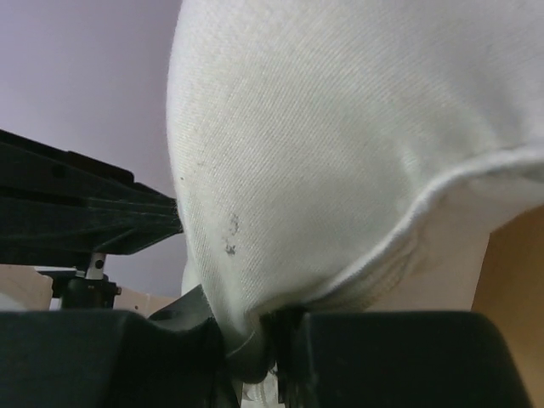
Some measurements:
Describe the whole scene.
A large piece of off-white cloth with a thick folded edge fills much of the view, and it narrows down between two dark gripper jaws at the bottom. A black mechanical-looking part sticks in from the left against a plain pale purplish-grey background. A patch of brown surface shows at the right edge.

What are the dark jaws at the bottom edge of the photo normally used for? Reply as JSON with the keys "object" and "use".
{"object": "gripper jaws", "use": "grasping and holding things"}

Depth to the surface at <47, 297>, please. I need it in meters.
0.439

Check: the surface at <24, 61> nearer than 0.4 metres to camera? (yes/no)
no

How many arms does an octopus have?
Eight arms

Distance from camera: which is greater, the surface at <34, 45> or the surface at <306, 14>?
surface at <34, 45>

What's the distance to the white fabric @ <340, 153> from the camera position? I need it in meters.
0.070

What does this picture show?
A close-up of off-white cloth pinched between the dark jaws of a gripper, with a black mechanical-looking part to the left.

